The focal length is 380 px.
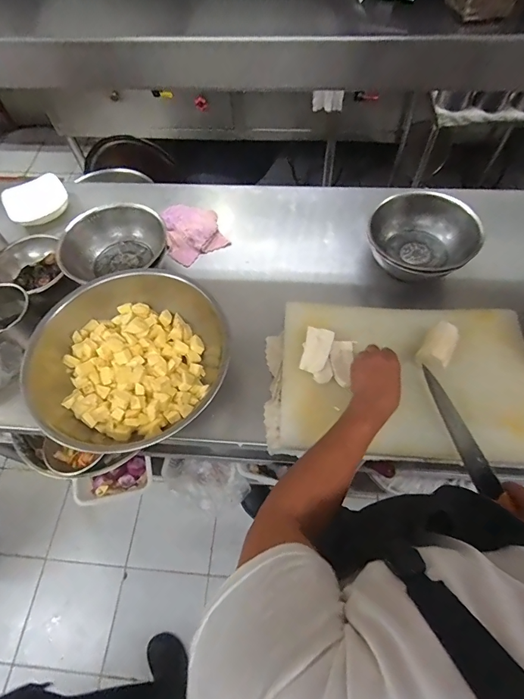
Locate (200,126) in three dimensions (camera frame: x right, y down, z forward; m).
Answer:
(-0.319, -1.156, 1.955)

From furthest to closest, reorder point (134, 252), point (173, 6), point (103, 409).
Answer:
1. point (134, 252)
2. point (103, 409)
3. point (173, 6)

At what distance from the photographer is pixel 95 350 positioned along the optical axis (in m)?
0.71

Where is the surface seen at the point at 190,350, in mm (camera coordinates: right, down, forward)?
(-141, 2, 742)

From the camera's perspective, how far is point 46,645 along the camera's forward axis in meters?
1.30

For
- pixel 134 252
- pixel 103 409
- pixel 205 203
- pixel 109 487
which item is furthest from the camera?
pixel 109 487

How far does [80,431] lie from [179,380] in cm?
18.5

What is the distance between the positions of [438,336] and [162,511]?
1.26 m

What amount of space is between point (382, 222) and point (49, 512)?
156.7 centimetres

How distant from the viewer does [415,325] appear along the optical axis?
75.1cm

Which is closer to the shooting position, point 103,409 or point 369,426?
point 369,426

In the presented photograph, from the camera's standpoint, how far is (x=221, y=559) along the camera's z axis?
1384 mm

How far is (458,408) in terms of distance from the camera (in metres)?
0.63

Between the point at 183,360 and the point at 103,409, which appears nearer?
the point at 103,409

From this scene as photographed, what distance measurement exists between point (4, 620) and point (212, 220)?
60.06 inches

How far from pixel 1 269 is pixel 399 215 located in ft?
2.94

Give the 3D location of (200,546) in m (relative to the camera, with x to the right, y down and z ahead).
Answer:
(-0.244, 0.778, 1.491)

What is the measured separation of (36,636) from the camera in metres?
1.30

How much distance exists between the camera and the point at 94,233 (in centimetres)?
84.2

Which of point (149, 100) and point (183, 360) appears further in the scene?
point (149, 100)

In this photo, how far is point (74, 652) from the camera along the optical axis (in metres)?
1.31

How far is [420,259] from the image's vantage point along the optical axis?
2.767 ft

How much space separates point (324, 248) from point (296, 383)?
14.72 inches
